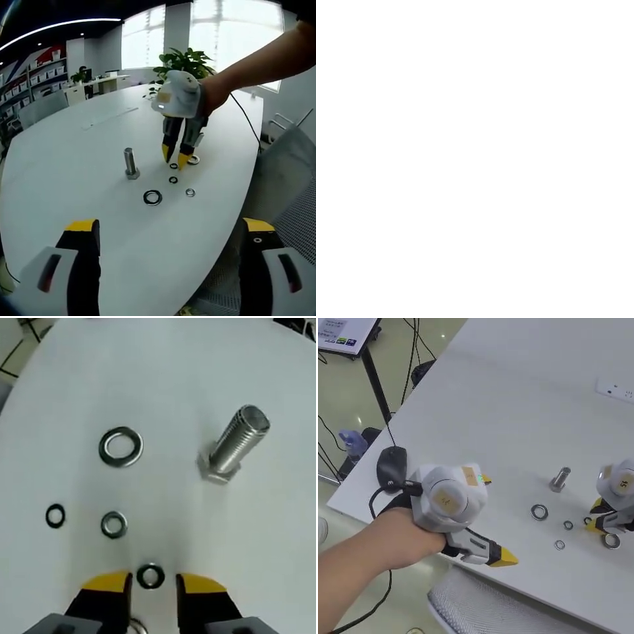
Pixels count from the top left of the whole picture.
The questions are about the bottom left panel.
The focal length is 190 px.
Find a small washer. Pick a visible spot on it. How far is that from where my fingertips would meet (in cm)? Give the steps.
Where the fingertips would meet: pixel (151, 579), depth ≈ 12.5 cm
Small washer: pixel (113, 523), depth ≈ 13.0 cm
Ahead = object depth - fingertip depth = 13.0 - 12.5 = 0.5 cm
Right of the fingertips ≈ -2.6 cm
Down from the fingertips ≈ -4.0 cm
Distance = √(ahead² + right² + down²) = √(0.5² + (-2.6)² + (-4.0)²) = 4.8 cm
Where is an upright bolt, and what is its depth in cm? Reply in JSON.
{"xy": [236, 443], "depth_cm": 9.1}
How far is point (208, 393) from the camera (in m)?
0.16
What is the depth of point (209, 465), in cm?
12.8
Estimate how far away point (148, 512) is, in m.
0.13
